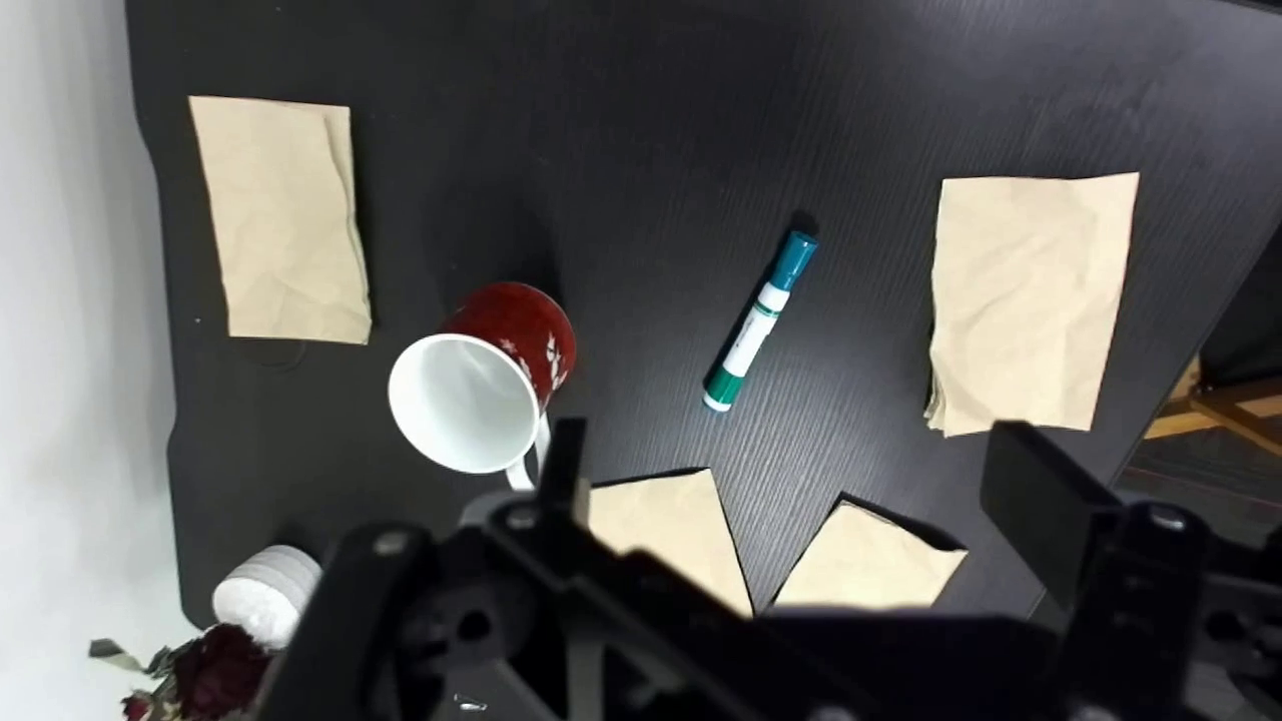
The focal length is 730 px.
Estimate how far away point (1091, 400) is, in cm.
47.4
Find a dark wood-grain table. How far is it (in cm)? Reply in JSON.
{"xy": [621, 111], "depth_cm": 44.0}
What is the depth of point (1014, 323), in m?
0.460
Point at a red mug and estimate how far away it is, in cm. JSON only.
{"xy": [521, 325], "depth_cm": 44.9}
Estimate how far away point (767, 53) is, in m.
0.414
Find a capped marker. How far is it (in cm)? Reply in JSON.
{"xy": [756, 325], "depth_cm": 46.9}
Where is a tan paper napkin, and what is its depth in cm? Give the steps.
Location: (1032, 304)
Opposite edges: (931, 299), (1119, 309)
Span in pixels = √((1119 - 931)² + (309 - 299)²) = 188 px
Real span ≈ 11.0 cm
Distance from the camera = focal length · real span / span in pixels = 730 · 11.0 / 188 = 42.7 cm
